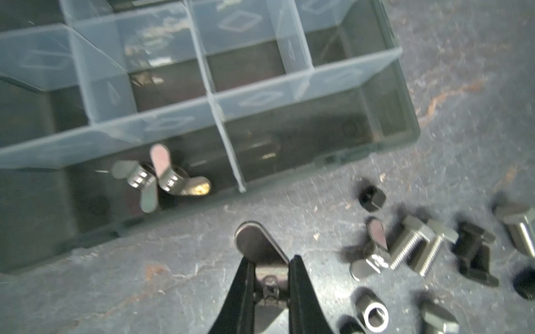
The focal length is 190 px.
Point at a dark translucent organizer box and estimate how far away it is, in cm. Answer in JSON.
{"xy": [266, 87], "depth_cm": 12.8}
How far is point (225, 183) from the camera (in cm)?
17.3
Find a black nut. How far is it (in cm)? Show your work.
Location: (372, 197)
Edge pixels: (364, 208), (379, 189)
Size in the image = sqrt((379 - 364)^2 + (208 - 189)^2) = 24 px
True size: about 2.1 cm
Depth = focal length * true size / size in the image = 190 * 2.1 / 24 = 16.6 cm
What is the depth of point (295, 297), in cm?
6.5
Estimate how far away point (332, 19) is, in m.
0.184
